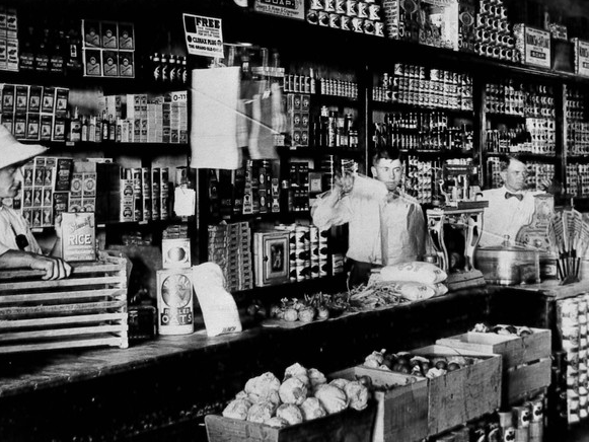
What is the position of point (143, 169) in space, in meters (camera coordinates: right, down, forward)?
(-0.87, -0.30, 4.60)

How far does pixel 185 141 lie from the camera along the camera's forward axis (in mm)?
4696

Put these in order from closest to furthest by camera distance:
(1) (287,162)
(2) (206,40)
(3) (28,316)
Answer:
(3) (28,316)
(2) (206,40)
(1) (287,162)

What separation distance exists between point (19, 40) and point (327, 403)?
99.6 inches

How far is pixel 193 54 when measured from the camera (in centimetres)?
445

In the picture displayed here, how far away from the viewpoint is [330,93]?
5.73 meters

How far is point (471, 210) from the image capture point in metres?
4.42

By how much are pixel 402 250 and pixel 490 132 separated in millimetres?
2854

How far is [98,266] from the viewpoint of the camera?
263 cm

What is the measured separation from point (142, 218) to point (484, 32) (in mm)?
3729

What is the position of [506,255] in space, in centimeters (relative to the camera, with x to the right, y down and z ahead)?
(123, 20, 451)

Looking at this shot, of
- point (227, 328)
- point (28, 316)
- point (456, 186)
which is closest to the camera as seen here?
point (28, 316)

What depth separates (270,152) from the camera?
4127mm

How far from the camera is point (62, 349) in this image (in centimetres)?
262

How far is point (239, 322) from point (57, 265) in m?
0.77

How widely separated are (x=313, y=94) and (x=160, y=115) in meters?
1.44

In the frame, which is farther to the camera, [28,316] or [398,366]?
[398,366]

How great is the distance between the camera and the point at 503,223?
530cm

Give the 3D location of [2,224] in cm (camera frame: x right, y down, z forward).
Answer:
(-113, 1, 311)

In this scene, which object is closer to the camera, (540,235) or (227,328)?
(227,328)

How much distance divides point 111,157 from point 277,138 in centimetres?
119

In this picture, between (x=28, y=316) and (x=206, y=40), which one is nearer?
(x=28, y=316)

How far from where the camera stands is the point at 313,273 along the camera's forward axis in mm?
5551
